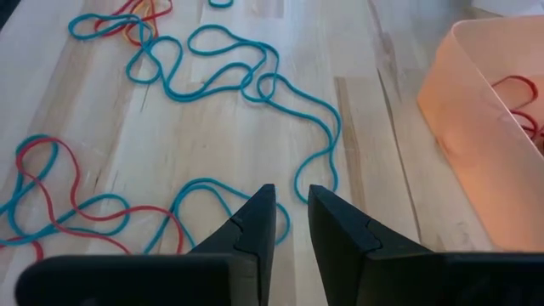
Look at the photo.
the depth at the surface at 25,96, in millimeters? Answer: 228 mm
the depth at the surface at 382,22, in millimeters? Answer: 298 mm
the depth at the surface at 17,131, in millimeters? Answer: 213 mm
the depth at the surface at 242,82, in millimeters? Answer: 244 mm
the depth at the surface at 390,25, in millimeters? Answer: 295 mm
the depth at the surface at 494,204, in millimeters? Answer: 183 mm
